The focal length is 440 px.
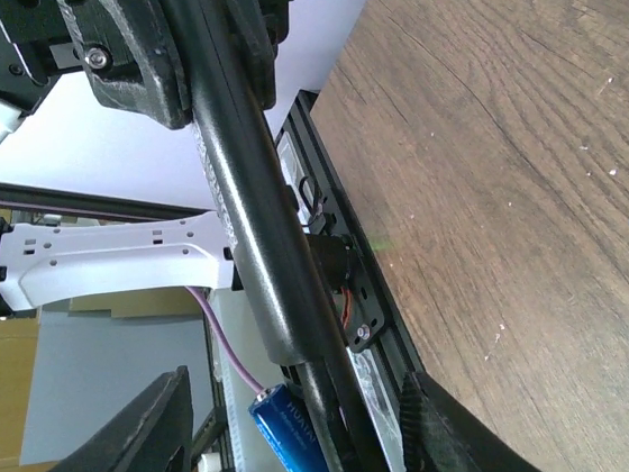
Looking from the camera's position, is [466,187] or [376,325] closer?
[466,187]

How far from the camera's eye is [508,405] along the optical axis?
319mm

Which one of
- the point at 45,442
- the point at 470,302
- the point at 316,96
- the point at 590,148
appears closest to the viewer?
the point at 590,148

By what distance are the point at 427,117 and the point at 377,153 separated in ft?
0.255

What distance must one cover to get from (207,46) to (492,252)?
303mm

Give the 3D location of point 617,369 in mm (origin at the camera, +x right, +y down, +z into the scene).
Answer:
(179, 79, 260)

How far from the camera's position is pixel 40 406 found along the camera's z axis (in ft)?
8.766

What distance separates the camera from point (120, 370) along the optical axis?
2.929 m

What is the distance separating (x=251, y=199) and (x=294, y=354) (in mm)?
33

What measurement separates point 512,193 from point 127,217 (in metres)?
0.634

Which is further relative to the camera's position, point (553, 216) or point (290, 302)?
point (553, 216)

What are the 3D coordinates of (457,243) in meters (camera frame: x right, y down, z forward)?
(0.122, 0.006, 0.376)

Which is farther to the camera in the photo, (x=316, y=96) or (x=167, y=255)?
(x=316, y=96)

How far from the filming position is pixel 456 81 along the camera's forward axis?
39.5 cm

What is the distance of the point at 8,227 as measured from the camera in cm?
37.2

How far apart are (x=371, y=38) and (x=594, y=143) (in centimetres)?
31.6

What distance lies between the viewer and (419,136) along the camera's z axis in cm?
43.1

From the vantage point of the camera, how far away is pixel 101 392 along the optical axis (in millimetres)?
2825

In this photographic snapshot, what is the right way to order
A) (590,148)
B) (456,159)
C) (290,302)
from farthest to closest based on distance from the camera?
(456,159), (590,148), (290,302)

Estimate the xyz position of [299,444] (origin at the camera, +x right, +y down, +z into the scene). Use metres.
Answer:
(-0.003, 0.043, 0.091)

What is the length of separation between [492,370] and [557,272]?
9.0 centimetres

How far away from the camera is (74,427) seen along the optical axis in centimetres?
268.2

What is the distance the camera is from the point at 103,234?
1.286 feet
